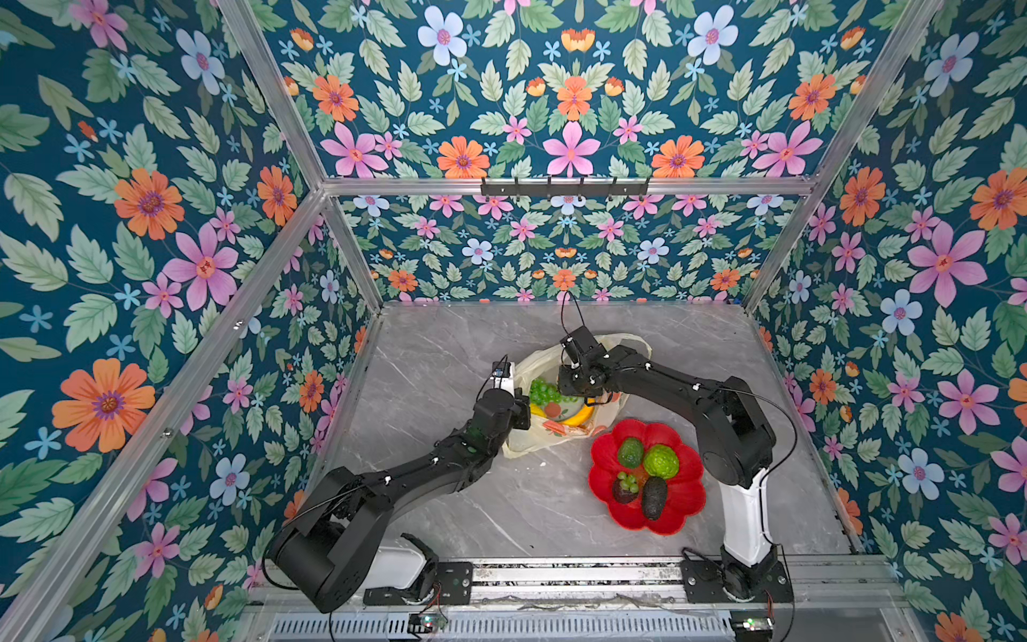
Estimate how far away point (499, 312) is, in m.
1.21
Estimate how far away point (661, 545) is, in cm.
80.5
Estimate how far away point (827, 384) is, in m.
0.95
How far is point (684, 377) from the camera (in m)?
0.61
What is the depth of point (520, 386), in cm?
89.1
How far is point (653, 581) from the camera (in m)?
0.77
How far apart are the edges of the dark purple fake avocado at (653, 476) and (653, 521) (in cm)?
8.8
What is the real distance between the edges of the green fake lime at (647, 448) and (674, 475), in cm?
7.9
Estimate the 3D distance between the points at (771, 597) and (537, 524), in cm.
45.9
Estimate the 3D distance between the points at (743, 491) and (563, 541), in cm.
40.6
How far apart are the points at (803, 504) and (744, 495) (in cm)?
43.2
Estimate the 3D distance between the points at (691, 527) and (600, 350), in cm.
42.2
